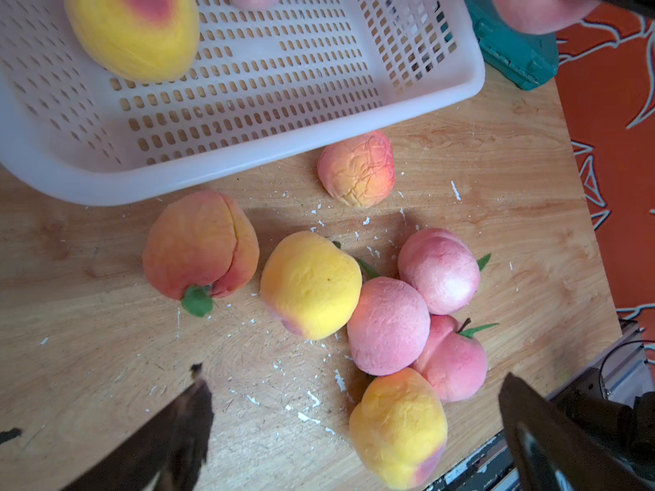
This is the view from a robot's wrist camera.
A hand sweeping in sideways from the right side of the frame would come level with which one first, the green leaf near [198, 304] or the orange peach near [356, 174]? the orange peach
Scanning sideways across the image, starting from which edge, left or right, would the green leaf turn up later? right
